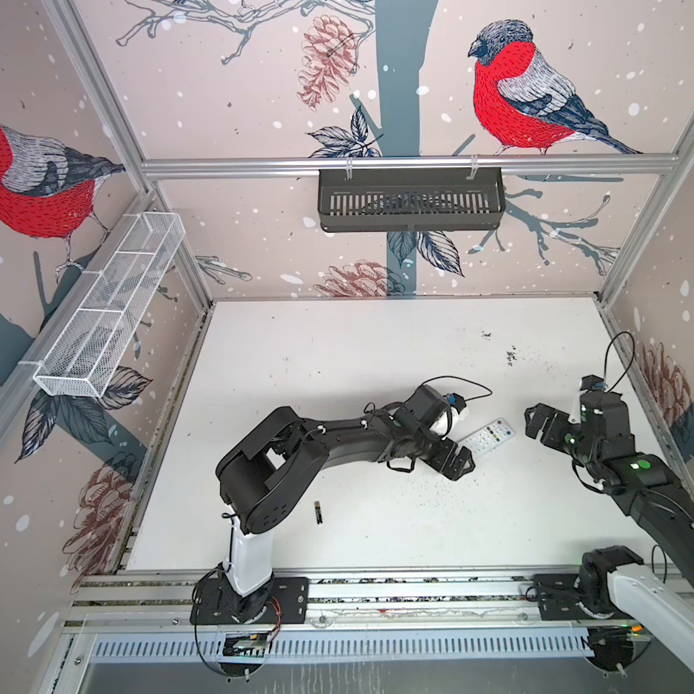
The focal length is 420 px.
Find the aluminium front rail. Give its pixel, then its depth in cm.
(99, 601), 76.8 cm
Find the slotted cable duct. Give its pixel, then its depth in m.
(162, 646), 0.713 m
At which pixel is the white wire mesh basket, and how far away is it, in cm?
(81, 358), 72.2 cm
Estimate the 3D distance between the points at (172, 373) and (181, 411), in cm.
17.3
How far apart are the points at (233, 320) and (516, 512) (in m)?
0.89
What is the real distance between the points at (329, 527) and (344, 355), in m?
0.43
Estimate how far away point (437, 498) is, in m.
0.87
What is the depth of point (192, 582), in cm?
78.0
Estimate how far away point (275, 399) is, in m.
1.05
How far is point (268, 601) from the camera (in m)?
0.74
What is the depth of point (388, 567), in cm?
80.6
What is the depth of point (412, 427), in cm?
73.0
